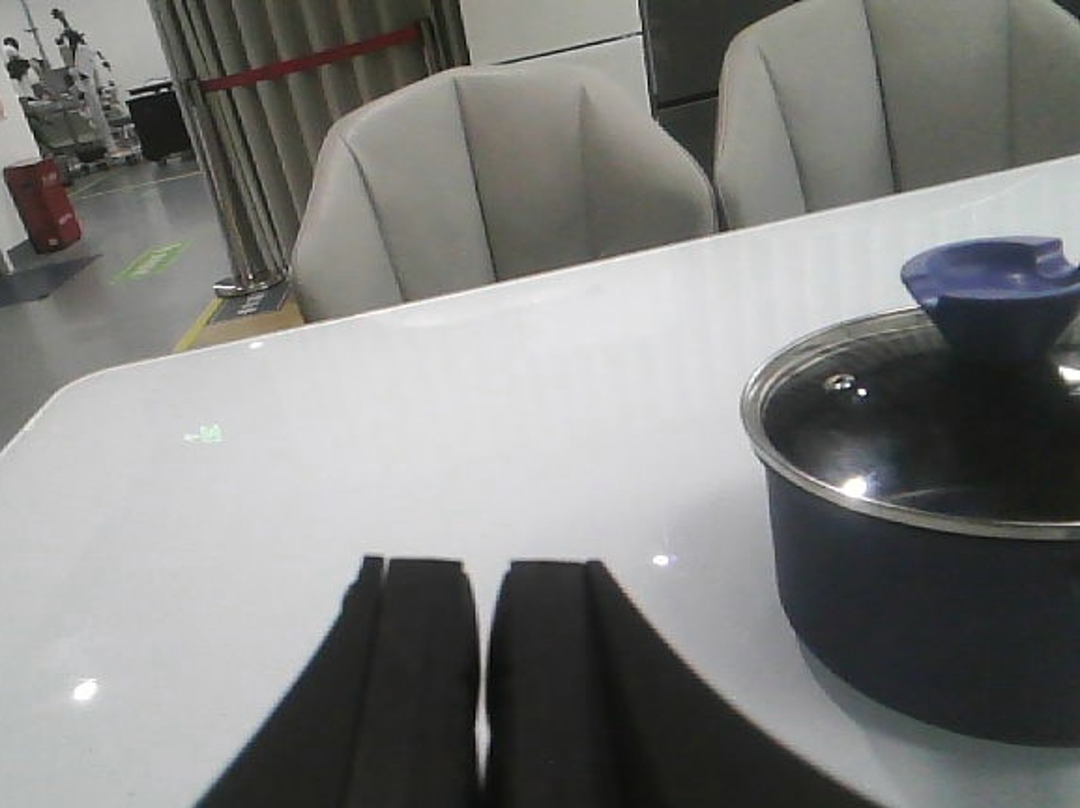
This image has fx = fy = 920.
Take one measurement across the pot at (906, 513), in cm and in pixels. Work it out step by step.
Real span ≈ 15.4 cm
Opposite edges: (910, 262), (910, 713)
Span in pixels = 713 − 262 = 451 px
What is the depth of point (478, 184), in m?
1.097
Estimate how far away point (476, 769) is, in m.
0.082
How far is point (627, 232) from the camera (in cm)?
104.7
